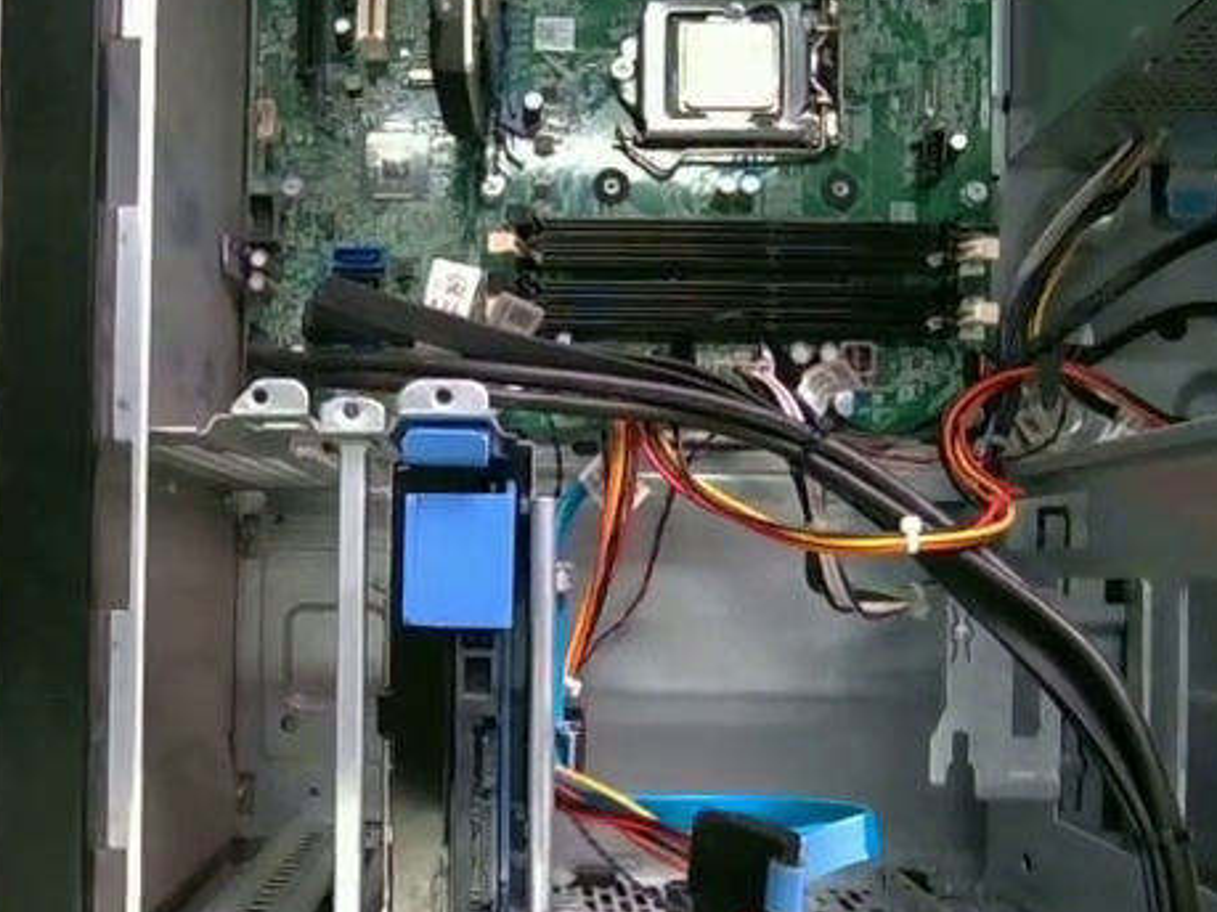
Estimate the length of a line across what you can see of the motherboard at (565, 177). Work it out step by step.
Physical span ≈ 24.2 cm
Opposite edges: (250, 177), (992, 177)
Apparent span = 992 - 250 = 742 px
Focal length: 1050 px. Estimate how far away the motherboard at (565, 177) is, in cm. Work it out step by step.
Depth = focal length · physical span / apparent span = 1050 · 24.2 / 742 = 34.2 cm
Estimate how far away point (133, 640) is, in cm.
19.4
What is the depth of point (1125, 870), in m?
0.26
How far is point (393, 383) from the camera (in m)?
0.28
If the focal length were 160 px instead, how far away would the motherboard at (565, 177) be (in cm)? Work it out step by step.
Depth = focal length · physical span / apparent span = 160 · 24.2 / 742 = 5.2 cm
